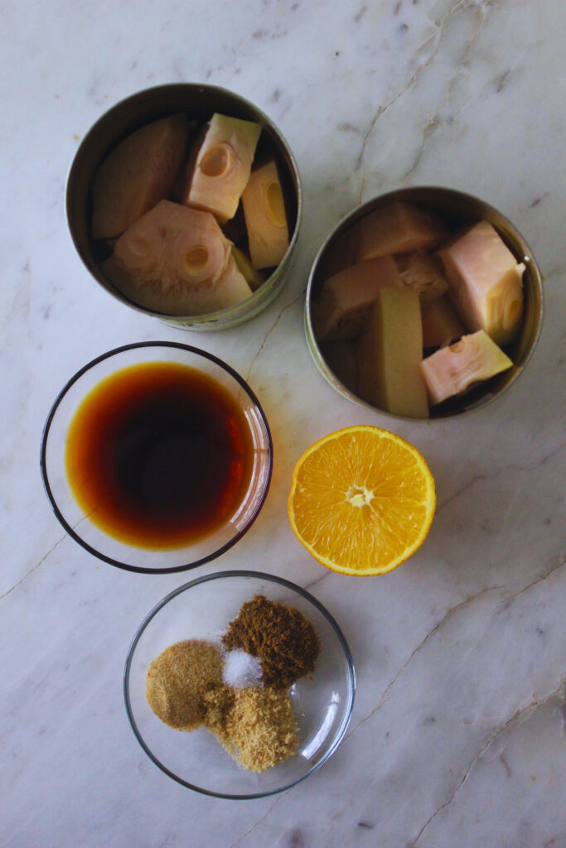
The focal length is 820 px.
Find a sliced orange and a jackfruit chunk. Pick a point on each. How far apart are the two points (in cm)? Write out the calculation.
Sliced orange: pixel (361, 501), depth ~ 35.5 cm
Jackfruit chunk: pixel (176, 262), depth ~ 31.1 cm
Offset in the image plane ~ 12.0 cm
Depth offset = 35.5 - 31.1 = 4.4 cm
Straight-line distance = sqrt(offset in the image plane**2 + depth offset**2) = sqrt(12.0**2 + 4.4**2) = 12.8 cm
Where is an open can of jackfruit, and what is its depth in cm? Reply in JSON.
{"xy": [175, 205], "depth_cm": 31.1}
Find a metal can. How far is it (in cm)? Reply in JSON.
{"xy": [200, 112], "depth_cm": 32.0}
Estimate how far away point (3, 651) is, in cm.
38.9
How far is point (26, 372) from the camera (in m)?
0.386
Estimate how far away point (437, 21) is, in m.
0.376
